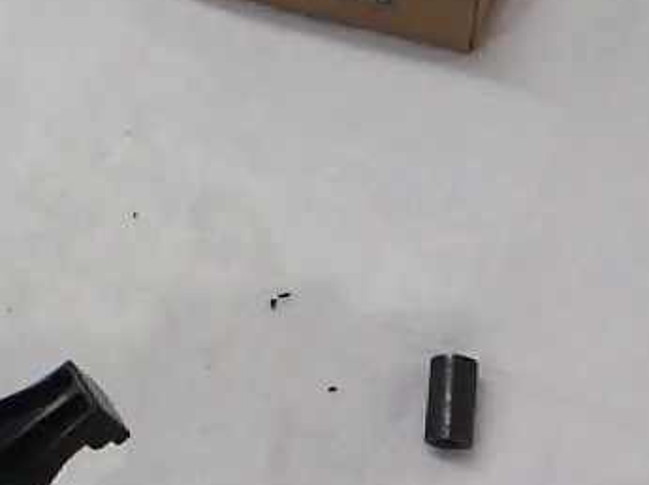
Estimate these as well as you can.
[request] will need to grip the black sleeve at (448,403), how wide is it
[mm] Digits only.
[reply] 18
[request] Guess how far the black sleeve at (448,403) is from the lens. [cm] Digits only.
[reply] 33.6
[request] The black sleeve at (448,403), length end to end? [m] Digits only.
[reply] 0.035
